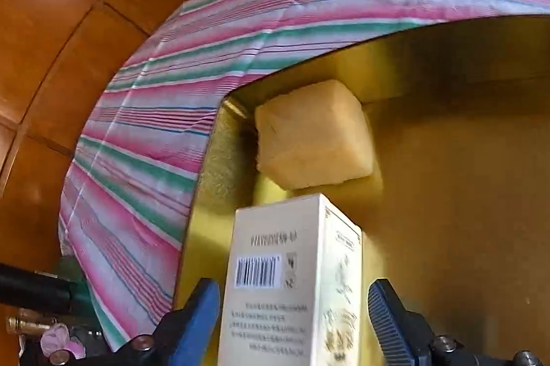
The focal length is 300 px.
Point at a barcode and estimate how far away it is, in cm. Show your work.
Location: (258, 272)
Endpoints: (258, 255), (258, 287)
Span in pixels = 287 - 255 = 32 px
Actual span ~ 1.4 cm
Distance from the camera = focal length * actual span / span in pixels = 300 * 1.4 / 32 = 13.1 cm
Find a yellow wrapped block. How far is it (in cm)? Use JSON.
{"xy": [311, 134], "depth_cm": 15.9}
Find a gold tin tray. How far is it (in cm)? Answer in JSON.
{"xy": [514, 204], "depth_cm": 12.4}
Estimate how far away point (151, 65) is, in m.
0.455
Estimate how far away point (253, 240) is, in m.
0.132
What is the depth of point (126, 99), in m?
0.466
